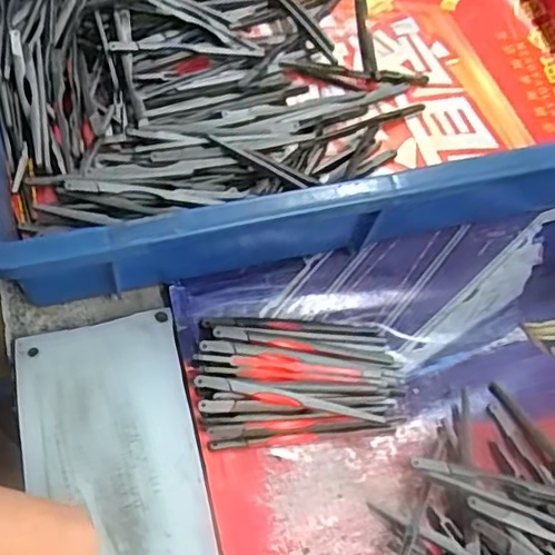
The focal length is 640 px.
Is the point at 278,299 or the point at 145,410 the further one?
the point at 278,299

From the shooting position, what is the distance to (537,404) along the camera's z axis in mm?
379

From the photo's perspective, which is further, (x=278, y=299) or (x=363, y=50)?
(x=363, y=50)

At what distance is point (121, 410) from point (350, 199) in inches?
6.39

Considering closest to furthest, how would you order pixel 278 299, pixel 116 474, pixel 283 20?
pixel 116 474 → pixel 278 299 → pixel 283 20

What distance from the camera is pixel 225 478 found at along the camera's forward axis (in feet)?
1.075

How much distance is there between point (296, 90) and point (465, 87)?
119mm

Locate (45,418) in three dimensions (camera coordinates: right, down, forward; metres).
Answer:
(-0.126, 0.077, 0.325)

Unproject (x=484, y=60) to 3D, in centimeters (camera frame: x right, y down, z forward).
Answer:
(14.0, -14.7, 51.0)

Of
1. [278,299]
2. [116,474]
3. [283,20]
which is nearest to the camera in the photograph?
[116,474]

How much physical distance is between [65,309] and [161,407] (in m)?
0.088

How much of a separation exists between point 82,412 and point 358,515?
0.517 ft

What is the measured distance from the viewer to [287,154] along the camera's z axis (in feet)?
1.406

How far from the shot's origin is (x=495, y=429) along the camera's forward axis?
366 millimetres

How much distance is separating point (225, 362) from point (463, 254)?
0.171 metres

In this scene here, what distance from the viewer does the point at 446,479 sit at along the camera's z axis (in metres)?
0.332

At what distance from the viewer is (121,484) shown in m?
0.311

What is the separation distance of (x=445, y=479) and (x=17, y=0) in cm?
41.9

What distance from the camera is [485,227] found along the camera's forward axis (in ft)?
1.436

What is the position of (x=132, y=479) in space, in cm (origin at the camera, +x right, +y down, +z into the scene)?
(-7.5, 10.6, 31.3)

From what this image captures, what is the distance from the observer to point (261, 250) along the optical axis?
0.400 meters

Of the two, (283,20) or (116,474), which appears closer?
(116,474)

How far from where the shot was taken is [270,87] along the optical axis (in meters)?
0.457
